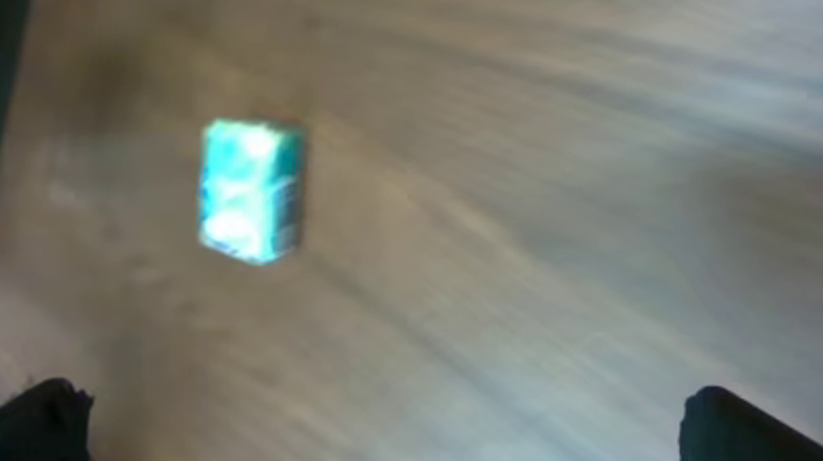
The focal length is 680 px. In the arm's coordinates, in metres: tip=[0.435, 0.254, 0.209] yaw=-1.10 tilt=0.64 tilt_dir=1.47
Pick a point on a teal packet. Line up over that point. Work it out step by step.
Teal packet: pixel (252, 150)
Spot straight below the gripper: (684, 215)
Gap right in the image ≈ -0.219 m
Gap up in the image ≈ 0.019 m
Image right, in the arm's axes = (cos(yaw), sin(yaw)) = (cos(-1.10), sin(-1.10)) = (0.454, -0.891)
Image up, in the arm's axes = (-sin(yaw), cos(yaw)) = (0.891, 0.454)
Move = gap right × image right + gap up × image up = -0.219 × (0.454, -0.891) + 0.019 × (0.891, 0.454) = (-0.082, 0.204) m
Goal = tip + move = (0.435, 0.254) + (-0.082, 0.204) = (0.353, 0.458) m
Length of the move = √((-0.082)² + 0.204²) = 0.220 m
Lined up before moving (within 0.02 m)? 0.220 ≥ 0.02, so no
